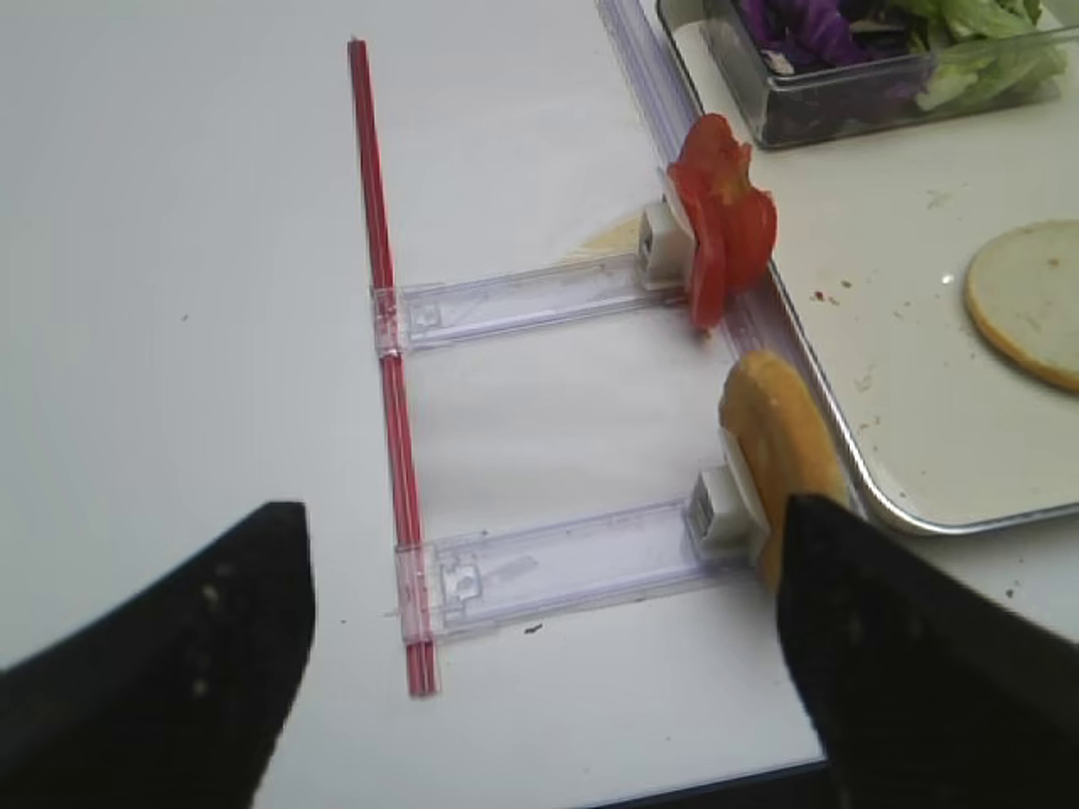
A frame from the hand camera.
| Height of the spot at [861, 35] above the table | 2.5 cm |
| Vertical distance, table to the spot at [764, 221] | 5.5 cm |
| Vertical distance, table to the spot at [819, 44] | 3.1 cm |
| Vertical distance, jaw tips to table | 21.1 cm |
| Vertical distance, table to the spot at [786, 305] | 1.5 cm |
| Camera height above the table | 32.8 cm |
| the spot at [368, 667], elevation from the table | 0.0 cm |
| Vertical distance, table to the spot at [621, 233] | 0.0 cm |
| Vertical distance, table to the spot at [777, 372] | 9.2 cm |
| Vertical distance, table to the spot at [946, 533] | 1.8 cm |
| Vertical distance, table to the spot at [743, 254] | 4.4 cm |
